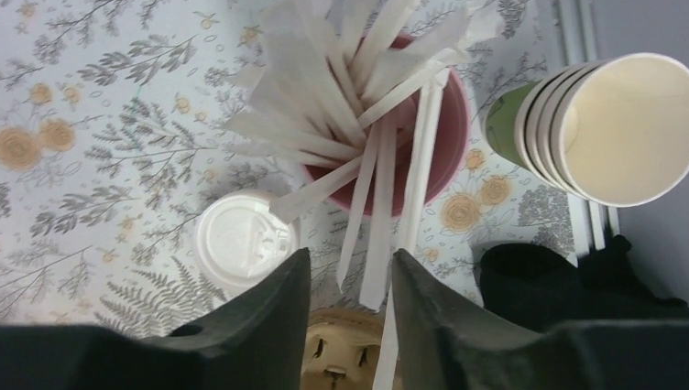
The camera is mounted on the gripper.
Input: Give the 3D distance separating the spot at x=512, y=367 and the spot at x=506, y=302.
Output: 35.1 cm
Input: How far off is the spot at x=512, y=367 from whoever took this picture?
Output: 4.3 cm
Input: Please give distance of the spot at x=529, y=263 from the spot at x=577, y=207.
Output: 9.1 cm
